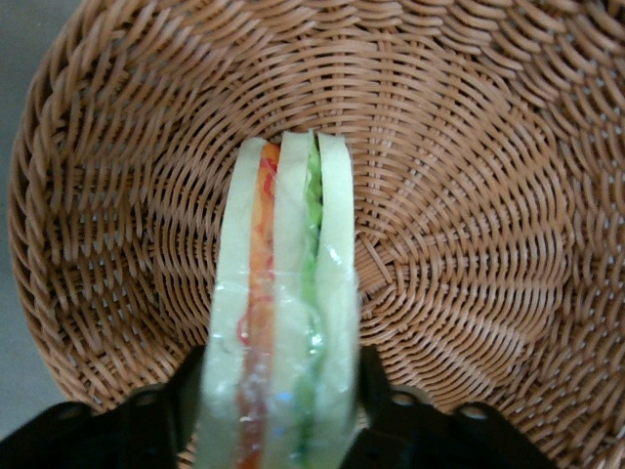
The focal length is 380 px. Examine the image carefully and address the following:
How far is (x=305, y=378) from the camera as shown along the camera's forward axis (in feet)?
0.414

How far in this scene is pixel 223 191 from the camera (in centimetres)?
18.7

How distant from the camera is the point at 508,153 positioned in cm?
17.5

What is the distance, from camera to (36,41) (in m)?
0.180

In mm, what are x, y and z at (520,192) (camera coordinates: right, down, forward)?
(98, -22, 180)

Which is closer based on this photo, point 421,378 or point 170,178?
point 170,178

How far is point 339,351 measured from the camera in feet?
0.422

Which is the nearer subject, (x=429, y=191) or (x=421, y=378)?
(x=429, y=191)

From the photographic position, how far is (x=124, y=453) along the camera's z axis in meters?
0.084

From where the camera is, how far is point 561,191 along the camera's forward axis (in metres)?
0.176

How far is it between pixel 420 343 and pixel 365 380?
0.083 metres

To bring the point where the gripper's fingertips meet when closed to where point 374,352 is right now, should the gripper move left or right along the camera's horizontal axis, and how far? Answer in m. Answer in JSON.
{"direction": "right", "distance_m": 0.035}

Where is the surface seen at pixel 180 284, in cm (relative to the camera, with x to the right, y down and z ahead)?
(-7.4, 2.5, 20.7)

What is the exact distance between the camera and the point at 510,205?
181mm

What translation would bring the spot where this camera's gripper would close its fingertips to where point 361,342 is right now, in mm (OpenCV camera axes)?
(37, 3, 42)

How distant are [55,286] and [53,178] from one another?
50 millimetres

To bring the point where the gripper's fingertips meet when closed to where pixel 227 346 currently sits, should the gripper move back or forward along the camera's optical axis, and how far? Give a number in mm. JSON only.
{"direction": "back", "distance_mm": 35}

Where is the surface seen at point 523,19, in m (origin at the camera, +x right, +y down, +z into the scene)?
(0.077, -0.081, 0.139)

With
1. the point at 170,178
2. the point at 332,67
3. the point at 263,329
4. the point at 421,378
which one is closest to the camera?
the point at 263,329

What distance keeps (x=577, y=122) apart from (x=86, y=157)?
20.9 centimetres

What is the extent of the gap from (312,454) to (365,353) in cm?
4.0

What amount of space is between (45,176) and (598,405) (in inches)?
10.36

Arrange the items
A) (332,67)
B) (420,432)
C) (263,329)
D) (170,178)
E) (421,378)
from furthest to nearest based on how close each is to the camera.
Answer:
(421,378)
(170,178)
(332,67)
(263,329)
(420,432)

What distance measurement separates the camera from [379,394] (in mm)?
118

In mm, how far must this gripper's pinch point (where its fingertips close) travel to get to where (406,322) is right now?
73

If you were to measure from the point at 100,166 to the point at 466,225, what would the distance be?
0.173 m
